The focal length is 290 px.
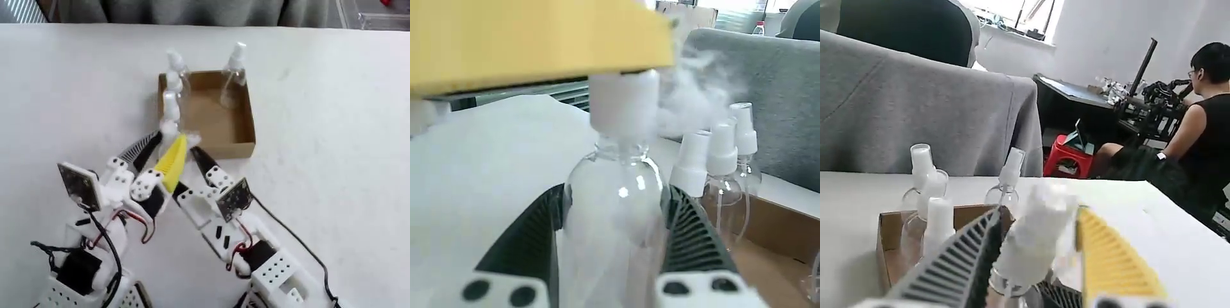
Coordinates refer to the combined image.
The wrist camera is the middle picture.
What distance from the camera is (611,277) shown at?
0.124 meters

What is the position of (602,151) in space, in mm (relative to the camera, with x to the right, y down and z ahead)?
(-6, -1, 115)

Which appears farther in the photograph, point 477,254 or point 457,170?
point 457,170

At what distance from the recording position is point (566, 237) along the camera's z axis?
12.3 centimetres

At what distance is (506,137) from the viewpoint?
19.87 inches

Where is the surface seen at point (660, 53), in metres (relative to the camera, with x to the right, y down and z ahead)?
(0.013, -0.031, 0.089)

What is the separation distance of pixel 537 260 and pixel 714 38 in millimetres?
492

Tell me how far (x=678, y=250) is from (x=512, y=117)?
563mm

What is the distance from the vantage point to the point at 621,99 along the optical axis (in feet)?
0.311

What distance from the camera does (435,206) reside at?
327 millimetres

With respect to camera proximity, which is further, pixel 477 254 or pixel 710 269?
pixel 477 254

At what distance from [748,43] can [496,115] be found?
19.11 inches

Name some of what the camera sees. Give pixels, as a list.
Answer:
- white haze (692, 96)
- clear bottle (610, 186)

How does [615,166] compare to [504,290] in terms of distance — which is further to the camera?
[615,166]

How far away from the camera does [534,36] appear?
0.216ft

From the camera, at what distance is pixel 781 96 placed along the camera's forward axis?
0.440m

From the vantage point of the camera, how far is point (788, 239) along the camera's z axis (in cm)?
28.8
